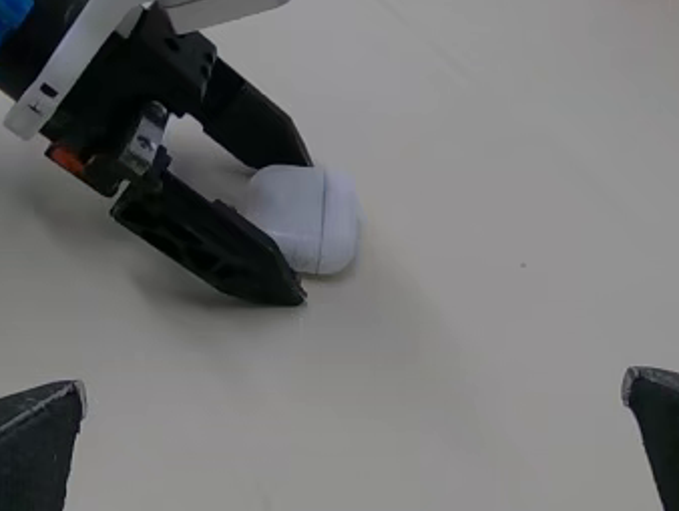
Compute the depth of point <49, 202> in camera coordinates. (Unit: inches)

Approximately 12.2 inches

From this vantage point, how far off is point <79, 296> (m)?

Approximately 0.278 meters

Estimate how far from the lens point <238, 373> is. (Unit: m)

Approximately 0.265 meters

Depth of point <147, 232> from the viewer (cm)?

Approximately 26.7 centimeters

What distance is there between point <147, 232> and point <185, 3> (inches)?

Approximately 3.0 inches

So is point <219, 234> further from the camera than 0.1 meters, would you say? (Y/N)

Y

